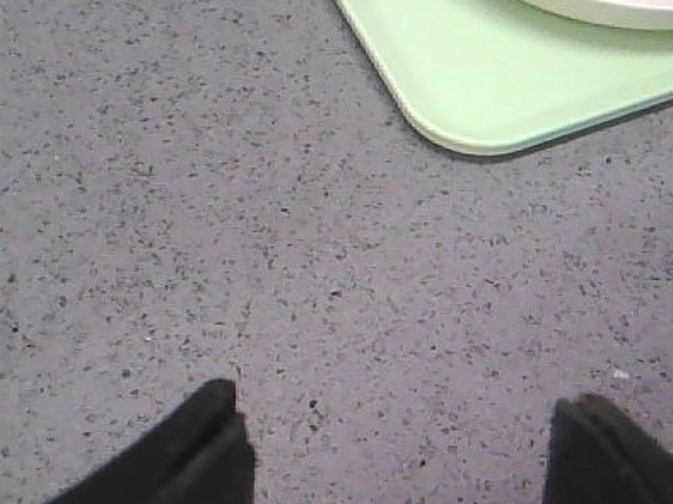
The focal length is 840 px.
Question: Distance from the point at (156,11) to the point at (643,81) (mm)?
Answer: 209 mm

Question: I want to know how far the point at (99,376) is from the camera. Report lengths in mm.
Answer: 277 mm

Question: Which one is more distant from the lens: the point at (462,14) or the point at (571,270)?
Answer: The point at (462,14)

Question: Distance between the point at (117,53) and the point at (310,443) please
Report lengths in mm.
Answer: 186 mm

